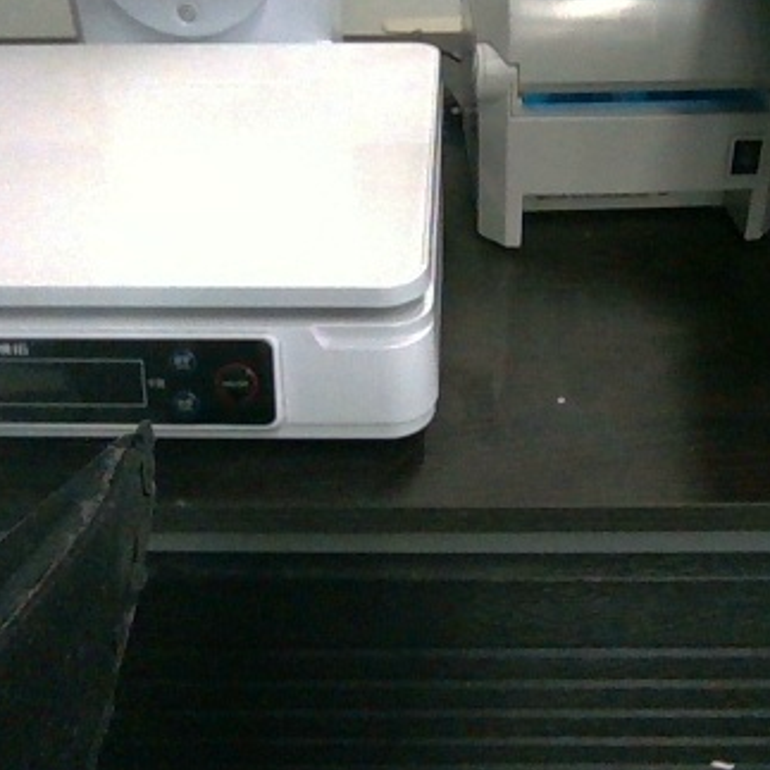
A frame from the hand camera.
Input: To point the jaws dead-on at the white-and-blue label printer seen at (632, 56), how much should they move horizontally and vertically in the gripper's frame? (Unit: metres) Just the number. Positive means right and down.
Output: 0.081, 0.097
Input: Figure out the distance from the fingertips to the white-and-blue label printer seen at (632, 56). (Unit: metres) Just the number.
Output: 0.428
